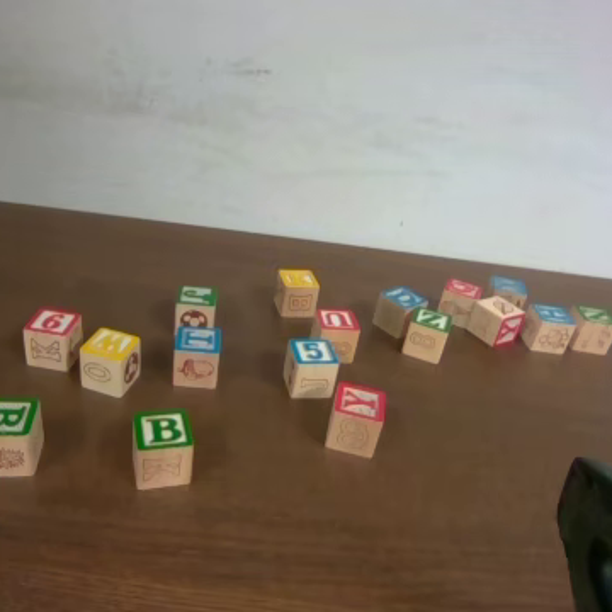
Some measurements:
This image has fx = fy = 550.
Suppose a haze effect is added that grows stronger toward the bottom of the picture; which of the block at pixel (5, 434) or the blue-lettered cube at pixel (198, 342) looks hazier?
=> The block
If you pan a magnifier downward starting at the photo's top edge, which of the blue-lettered cube at pixel (198, 342) or the block at pixel (5, 434) does it pass over first?
=> The blue-lettered cube
If something is placed just right of the block at pixel (5, 434) in the picture, is it on the side of the block at pixel (5, 434) that faces the blue-lettered cube at pixel (198, 342)?
=> Yes
If the block at pixel (5, 434) were shoved straight away from the blue-lettered cube at pixel (198, 342), which way would it slide in the camera's view, right or left?
=> Left
